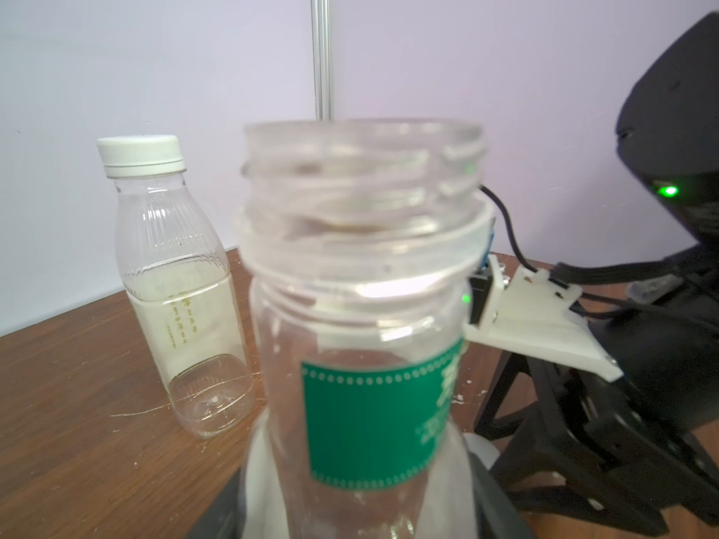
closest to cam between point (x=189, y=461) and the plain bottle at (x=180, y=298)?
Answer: The plain bottle at (x=180, y=298), I think.
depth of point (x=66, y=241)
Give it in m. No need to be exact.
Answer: Around 0.39 meters.
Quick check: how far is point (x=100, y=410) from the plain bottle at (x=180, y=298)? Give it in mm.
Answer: 168 millimeters or so.
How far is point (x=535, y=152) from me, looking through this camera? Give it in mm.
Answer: Roughly 542 millimeters from the viewpoint.
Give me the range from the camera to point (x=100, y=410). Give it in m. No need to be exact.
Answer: Estimated at 0.25 meters.
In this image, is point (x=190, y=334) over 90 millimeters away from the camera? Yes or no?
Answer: yes
